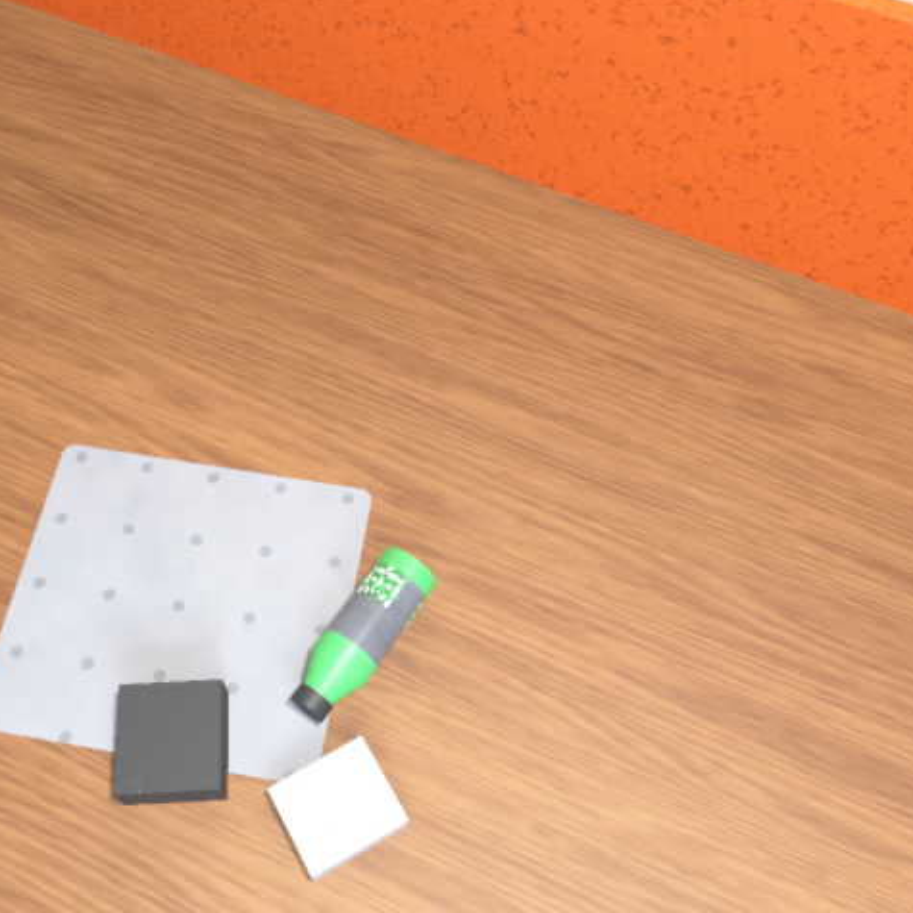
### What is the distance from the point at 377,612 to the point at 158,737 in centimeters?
17.9

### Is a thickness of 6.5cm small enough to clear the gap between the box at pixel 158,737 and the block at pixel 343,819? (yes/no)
no

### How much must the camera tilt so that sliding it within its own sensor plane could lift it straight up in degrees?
63

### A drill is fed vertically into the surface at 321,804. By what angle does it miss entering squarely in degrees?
0

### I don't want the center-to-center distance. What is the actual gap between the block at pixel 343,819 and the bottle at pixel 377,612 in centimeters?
2.2

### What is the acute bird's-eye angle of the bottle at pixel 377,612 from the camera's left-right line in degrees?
57

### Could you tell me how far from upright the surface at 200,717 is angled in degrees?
90

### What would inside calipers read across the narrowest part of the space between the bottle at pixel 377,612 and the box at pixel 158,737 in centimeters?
4.7

